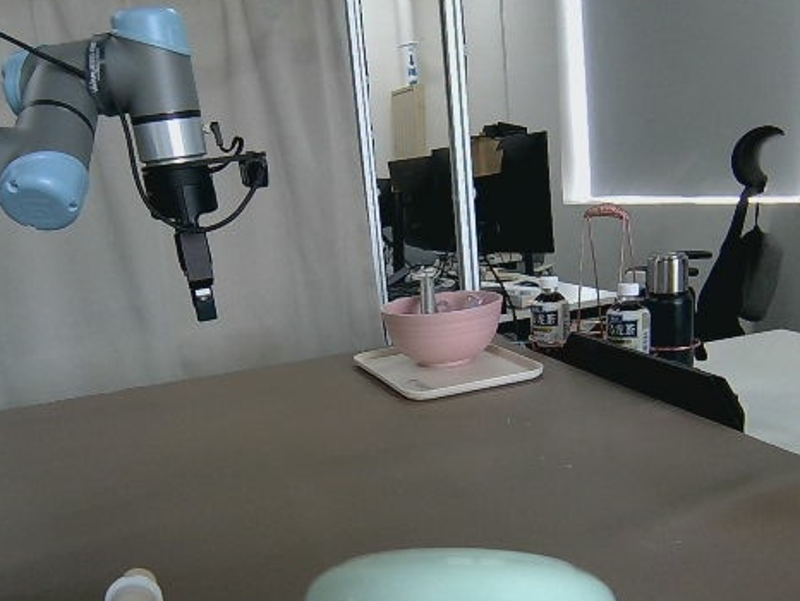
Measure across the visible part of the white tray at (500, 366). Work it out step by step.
True size ≈ 25.3 cm
Edges: (373, 374), (542, 369)
Apparent size = √((542 - 373)² + (374 - 369)²) = 169 px
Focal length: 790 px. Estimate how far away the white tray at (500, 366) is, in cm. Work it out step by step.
Depth = focal length × true size / apparent size = 790 × 25.3 / 169 = 118.3 cm
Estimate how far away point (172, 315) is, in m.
1.927
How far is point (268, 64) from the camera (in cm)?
187.6
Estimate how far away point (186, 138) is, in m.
0.761
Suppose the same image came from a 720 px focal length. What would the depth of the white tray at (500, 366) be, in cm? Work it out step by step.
Depth = focal length × true size / apparent size = 720 × 25.3 / 169 = 107.8 cm
